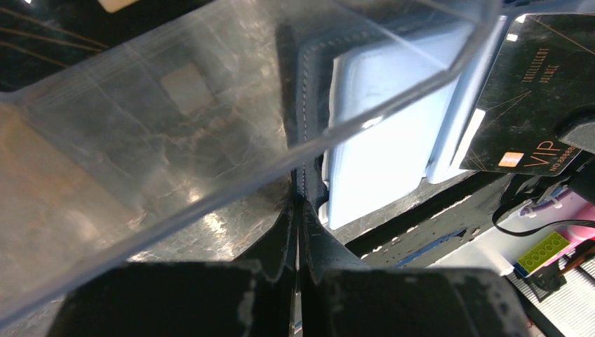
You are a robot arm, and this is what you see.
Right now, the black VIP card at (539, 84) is 11.7 centimeters from the gripper tips.
